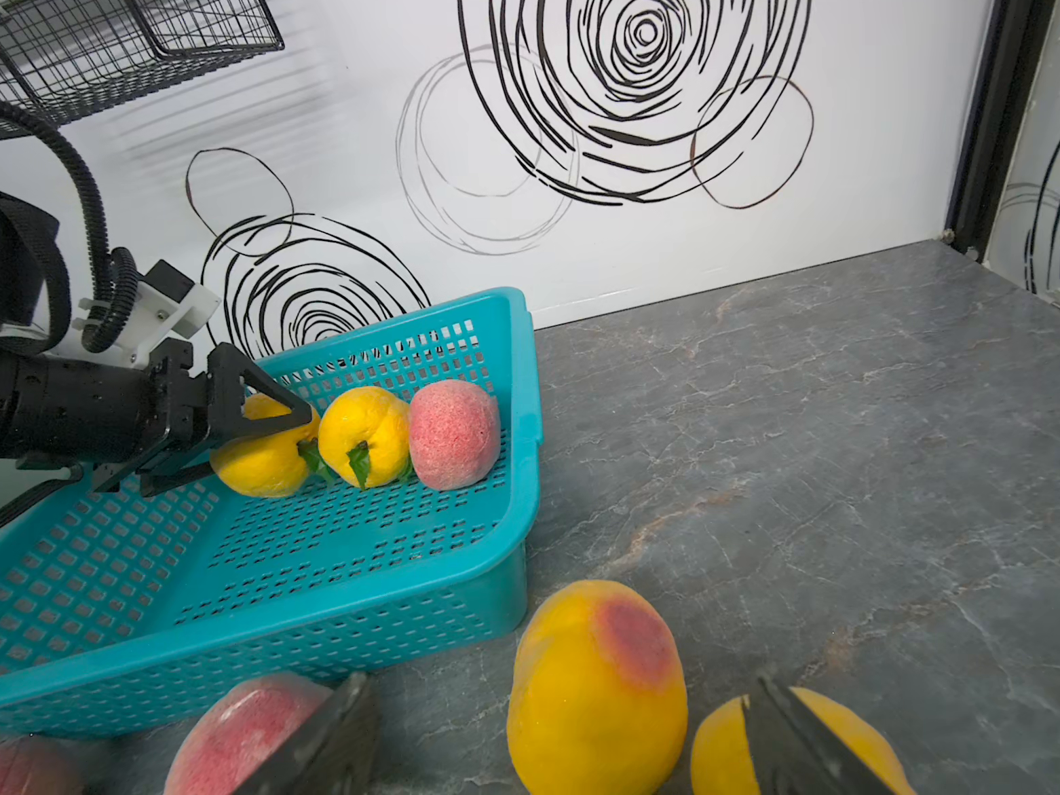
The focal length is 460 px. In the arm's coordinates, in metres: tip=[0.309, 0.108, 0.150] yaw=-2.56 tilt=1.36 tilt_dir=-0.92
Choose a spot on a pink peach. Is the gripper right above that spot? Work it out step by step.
Pink peach: at (452, 409)
Going straight down, the gripper lands at: (655, 781)
Gap right in the picture ≈ -0.114 m
Gap up in the picture ≈ 0.203 m
Picture right, in the arm's axes = (cos(yaw), sin(yaw)) = (cos(-2.56), sin(-2.56)) = (-0.836, -0.549)
Picture up, in the arm's axes = (-sin(yaw), cos(yaw)) = (0.549, -0.836)
Move = gap right × picture right + gap up × picture up = -0.114 × (-0.836, -0.549) + 0.203 × (0.549, -0.836) = (0.207, -0.107) m
Goal = tip + move = (0.309, 0.108) + (0.207, -0.107) = (0.516, 0.001) m
Length of the move = √(0.207² + (-0.107)²) = 0.233 m
Lined up (within 0.02 m)? 0.233 ≥ 0.02, so no
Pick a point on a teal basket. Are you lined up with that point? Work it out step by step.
Teal basket: at (131, 601)
Going straight down, the gripper lands at: (655, 781)
Gap right in the picture ≈ -0.366 m
Gap up in the picture ≈ 0.120 m
Picture right, in the arm's axes = (cos(yaw), sin(yaw)) = (cos(-2.56), sin(-2.56)) = (-0.836, -0.549)
Picture up, in the arm's axes = (-sin(yaw), cos(yaw)) = (0.549, -0.836)
Move = gap right × picture right + gap up × picture up = -0.366 × (-0.836, -0.549) + 0.120 × (0.549, -0.836) = (0.372, 0.101) m
Goal = tip + move = (0.309, 0.108) + (0.372, 0.101) = (0.681, 0.209) m
Length of the move = √(0.372² + 0.101²) = 0.385 m
Lined up (within 0.02 m)? 0.385 ≥ 0.02, so no
